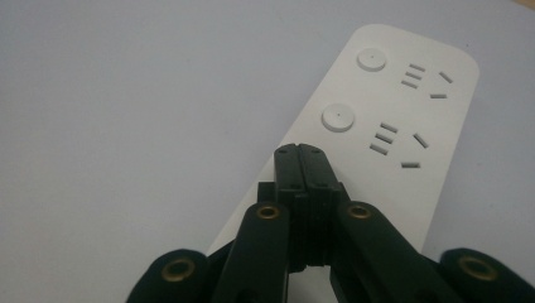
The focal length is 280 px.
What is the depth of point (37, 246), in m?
0.133
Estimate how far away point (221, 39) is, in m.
0.199
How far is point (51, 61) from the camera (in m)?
0.194
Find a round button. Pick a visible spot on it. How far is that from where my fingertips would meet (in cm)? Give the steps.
Where the fingertips would meet: at (288, 167), depth ≈ 11.2 cm
Round button: at (337, 116), depth ≈ 12.4 cm
Forward = object depth - fingertip depth = 12.4 - 11.2 = 1.2 cm
Right of the fingertips ≈ 2.3 cm
Down from the fingertips ≈ -2.2 cm
Straight-line distance = √(forward² + right² + down²) = √(1.2² + 2.3² + (-2.2)²) = 3.4 cm
